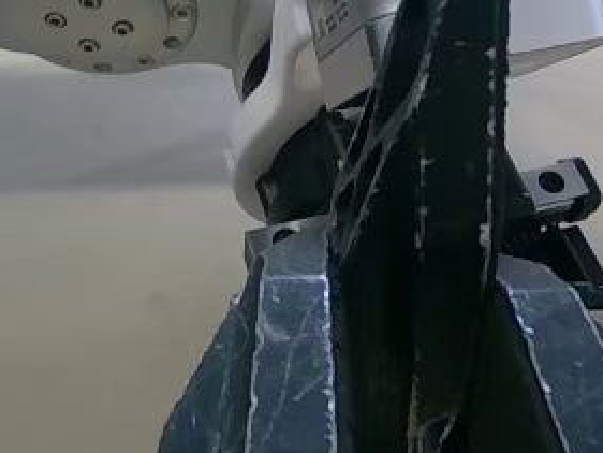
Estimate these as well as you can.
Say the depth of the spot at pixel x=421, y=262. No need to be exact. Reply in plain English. From the lens, the spot at pixel x=421, y=262 is about 8 cm away.
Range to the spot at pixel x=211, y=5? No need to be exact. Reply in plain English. The image puts the spot at pixel x=211, y=5 at a depth of 21 cm.
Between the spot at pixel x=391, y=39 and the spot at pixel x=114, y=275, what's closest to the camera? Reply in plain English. Looking at the spot at pixel x=391, y=39 and the spot at pixel x=114, y=275, the camera sits closer to the spot at pixel x=391, y=39.
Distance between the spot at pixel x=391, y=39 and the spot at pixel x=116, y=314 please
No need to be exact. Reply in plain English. The vector from the spot at pixel x=391, y=39 to the spot at pixel x=116, y=314 has a length of 16 cm.
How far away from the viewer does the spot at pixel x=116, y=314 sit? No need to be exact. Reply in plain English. The spot at pixel x=116, y=314 has a depth from the camera of 22 cm.
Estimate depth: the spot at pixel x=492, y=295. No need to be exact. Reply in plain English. The range from the camera to the spot at pixel x=492, y=295 is 8 cm.
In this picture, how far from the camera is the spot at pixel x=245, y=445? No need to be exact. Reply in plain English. Along the camera's viewing axis, the spot at pixel x=245, y=445 is 6 cm out.
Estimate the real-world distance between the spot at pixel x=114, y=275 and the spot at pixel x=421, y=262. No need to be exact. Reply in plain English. Going straight from the spot at pixel x=114, y=275 to the spot at pixel x=421, y=262 covers 17 cm.
